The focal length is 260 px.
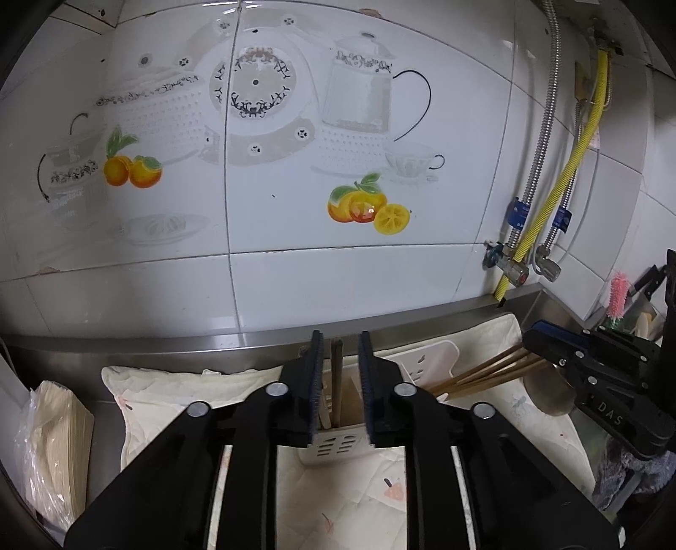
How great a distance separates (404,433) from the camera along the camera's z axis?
0.222 ft

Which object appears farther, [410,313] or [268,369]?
[410,313]

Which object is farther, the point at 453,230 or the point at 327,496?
the point at 453,230

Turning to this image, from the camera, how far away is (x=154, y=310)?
0.245m

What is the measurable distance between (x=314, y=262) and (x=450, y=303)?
0.252 metres

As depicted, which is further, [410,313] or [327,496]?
[410,313]

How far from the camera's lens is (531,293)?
1.564 feet

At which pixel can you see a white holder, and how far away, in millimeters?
(338, 444), 219 millimeters

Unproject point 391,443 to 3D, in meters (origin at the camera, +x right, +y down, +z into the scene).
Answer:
(0.016, 0.054, 0.069)

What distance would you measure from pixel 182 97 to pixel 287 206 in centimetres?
14.6

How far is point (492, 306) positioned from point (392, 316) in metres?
0.220

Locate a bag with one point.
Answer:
[51,440]

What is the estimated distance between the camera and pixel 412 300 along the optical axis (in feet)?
1.217

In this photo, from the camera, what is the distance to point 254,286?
0.275 m

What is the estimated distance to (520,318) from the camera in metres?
0.518

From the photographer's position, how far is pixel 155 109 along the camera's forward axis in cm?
14.4

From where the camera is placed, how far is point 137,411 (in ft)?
0.778

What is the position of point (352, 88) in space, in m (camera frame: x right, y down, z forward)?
(0.011, -0.167, 0.192)

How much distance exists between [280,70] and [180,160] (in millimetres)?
116
